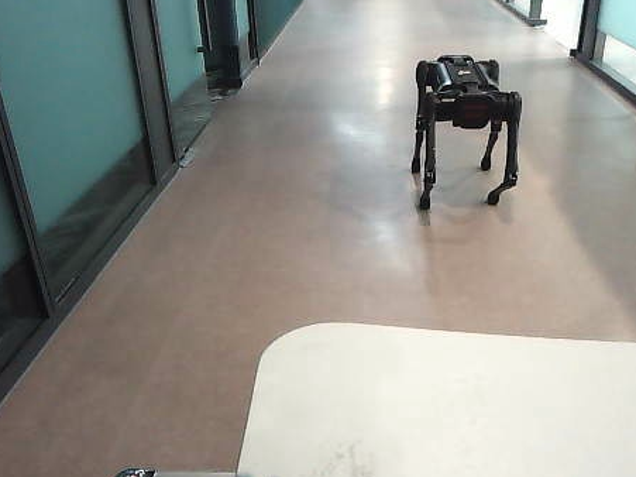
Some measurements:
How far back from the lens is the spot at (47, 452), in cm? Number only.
130

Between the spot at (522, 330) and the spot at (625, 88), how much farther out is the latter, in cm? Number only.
173

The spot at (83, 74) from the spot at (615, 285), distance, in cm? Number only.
162

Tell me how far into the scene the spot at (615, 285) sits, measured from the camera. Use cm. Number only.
178

